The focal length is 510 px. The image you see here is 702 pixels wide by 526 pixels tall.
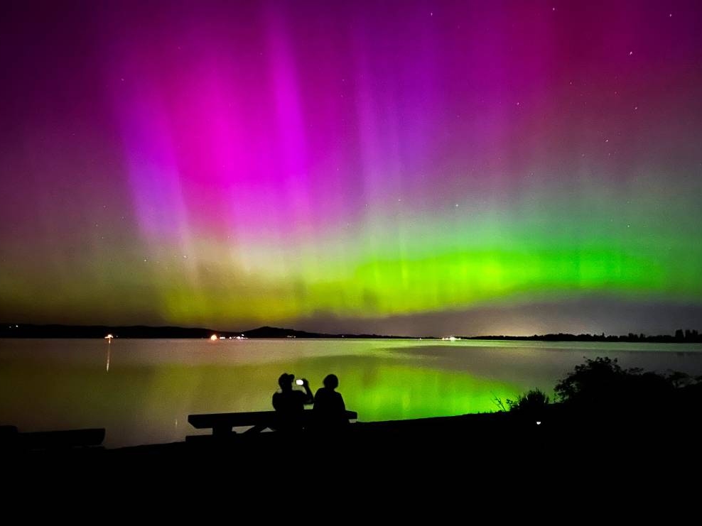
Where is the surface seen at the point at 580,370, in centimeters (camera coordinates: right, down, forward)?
(655, 307, 1454)

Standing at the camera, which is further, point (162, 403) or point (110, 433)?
point (162, 403)

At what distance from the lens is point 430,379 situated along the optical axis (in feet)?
149

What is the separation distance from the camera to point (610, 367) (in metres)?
13.9

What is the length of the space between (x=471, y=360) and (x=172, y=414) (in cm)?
5897

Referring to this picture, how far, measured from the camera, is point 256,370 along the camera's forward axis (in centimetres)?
5616

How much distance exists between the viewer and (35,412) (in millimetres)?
28444

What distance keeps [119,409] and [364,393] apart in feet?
50.2

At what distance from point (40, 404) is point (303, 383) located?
96.1 ft

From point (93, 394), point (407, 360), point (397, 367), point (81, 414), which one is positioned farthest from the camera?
point (407, 360)

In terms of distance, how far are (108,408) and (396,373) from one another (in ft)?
98.6

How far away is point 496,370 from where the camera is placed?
55.1m

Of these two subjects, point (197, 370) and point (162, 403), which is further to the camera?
point (197, 370)

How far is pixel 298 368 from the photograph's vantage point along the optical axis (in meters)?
60.4

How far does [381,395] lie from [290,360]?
43054 mm

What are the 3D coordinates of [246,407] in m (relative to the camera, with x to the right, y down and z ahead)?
(-5.99, 8.33, 29.44)

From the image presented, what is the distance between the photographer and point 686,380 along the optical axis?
15.9 meters

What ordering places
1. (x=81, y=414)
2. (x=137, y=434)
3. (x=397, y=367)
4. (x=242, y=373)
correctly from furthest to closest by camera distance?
(x=397, y=367), (x=242, y=373), (x=81, y=414), (x=137, y=434)

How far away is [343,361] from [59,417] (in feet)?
161

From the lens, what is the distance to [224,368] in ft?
189

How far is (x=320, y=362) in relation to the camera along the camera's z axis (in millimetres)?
71383

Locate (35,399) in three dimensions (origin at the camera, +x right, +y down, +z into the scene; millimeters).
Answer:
(-19903, 8624, 32298)

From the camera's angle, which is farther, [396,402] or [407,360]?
[407,360]
